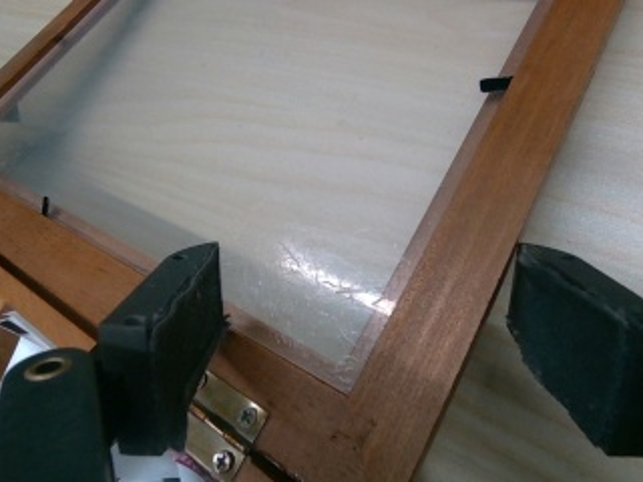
Say the depth of the surface at (17,137). Reply in plain English. Answer: About 26.3 centimeters from the camera.
distance camera the brass hinge @ (224,426)
Reply in plain English. Answer: 9.2 centimeters.
How far does the camera sit from the surface at (547,274)? Reply in plain English. Answer: I'd estimate 7.9 centimeters.
What distance separates the surface at (408,131) from the camera? Reply in plain English. Answer: Roughly 15.8 centimeters from the viewpoint.
Which is farther from the spot the photo was taken from, the surface at (591,95) or the surface at (473,318)? Reply in plain English. Answer: It would be the surface at (591,95).
What depth does the camera see the surface at (216,308) at? Reply in plain English. Answer: Approximately 8.8 centimeters.
How far does the camera sit from the surface at (362,227)? Reply in plain English. Answer: Somewhere near 15.2 centimeters.
Estimate the true distance between the brass hinge @ (224,426) and the surface at (362,227). Reply in plain English. Answer: Just about 8.2 centimeters.
